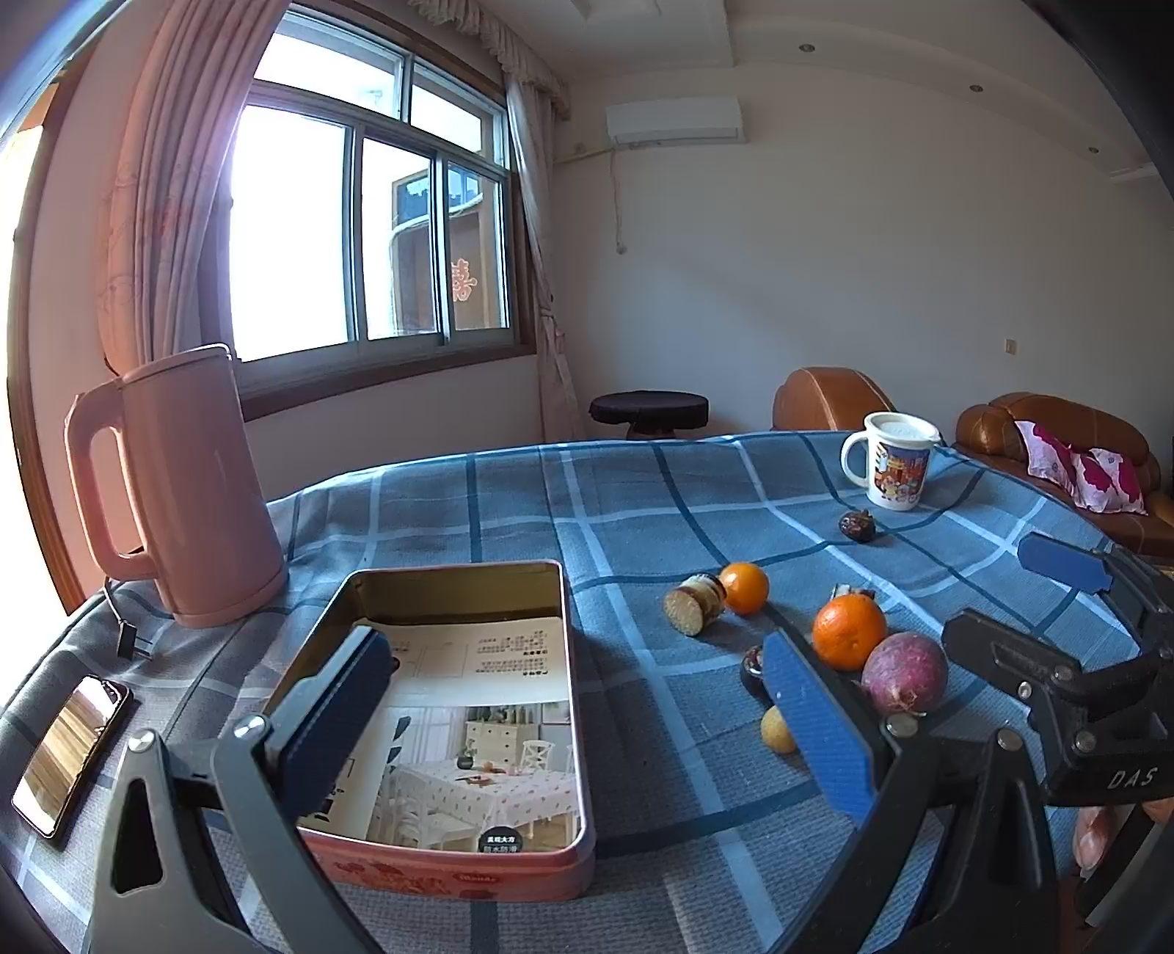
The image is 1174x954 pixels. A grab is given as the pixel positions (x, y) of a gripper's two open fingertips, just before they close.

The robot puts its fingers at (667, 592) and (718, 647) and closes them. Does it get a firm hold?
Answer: Yes

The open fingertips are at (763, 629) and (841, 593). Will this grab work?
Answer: No

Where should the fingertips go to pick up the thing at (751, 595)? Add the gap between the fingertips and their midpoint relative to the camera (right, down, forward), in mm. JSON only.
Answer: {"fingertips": [[681, 633], [777, 598]], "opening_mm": 83, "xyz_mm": [106, 76, 281]}

